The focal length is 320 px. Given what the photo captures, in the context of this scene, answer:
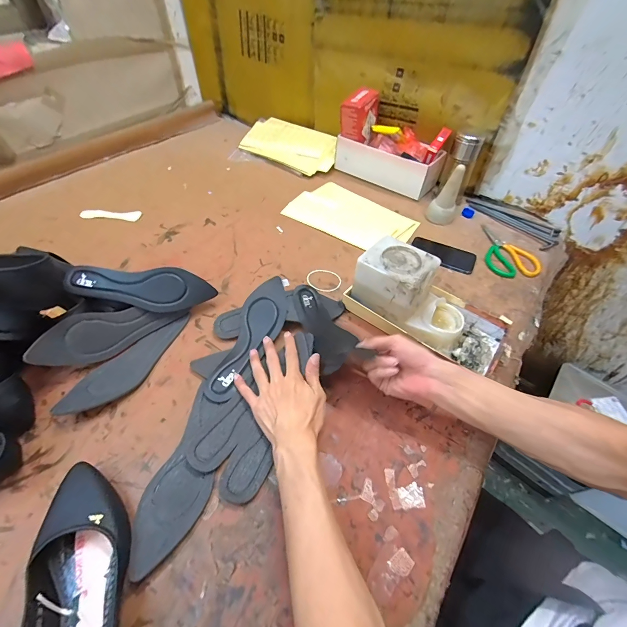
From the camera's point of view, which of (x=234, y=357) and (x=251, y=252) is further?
(x=251, y=252)

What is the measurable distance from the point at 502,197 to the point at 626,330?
1.738ft

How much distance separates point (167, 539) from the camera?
0.371 meters

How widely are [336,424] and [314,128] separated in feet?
3.171

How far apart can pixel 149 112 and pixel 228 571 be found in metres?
1.283

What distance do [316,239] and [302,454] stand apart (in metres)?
0.522

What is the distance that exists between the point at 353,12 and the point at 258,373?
3.012 feet

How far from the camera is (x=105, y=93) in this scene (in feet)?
3.082

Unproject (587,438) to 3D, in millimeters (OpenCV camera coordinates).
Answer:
(320, 147, 371)

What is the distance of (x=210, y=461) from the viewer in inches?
16.49

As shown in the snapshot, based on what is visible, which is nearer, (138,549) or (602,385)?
(138,549)

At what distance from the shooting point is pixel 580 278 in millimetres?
888

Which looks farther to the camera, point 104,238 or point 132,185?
point 132,185

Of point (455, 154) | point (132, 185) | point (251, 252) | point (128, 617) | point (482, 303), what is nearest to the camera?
point (128, 617)

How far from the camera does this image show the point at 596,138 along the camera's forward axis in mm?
701

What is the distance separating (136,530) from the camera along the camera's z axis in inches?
14.75

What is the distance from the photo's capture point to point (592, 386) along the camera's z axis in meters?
0.960

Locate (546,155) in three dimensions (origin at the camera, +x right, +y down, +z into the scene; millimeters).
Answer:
(561, -380, 762)

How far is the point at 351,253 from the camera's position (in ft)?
2.402

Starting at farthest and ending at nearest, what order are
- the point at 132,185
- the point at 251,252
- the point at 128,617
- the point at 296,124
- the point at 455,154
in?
the point at 296,124 > the point at 132,185 > the point at 455,154 > the point at 251,252 > the point at 128,617

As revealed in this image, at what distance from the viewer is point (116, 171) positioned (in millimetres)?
935

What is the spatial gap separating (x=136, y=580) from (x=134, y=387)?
25.2cm

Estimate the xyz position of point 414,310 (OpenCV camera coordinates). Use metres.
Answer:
(0.178, -0.006, 0.557)
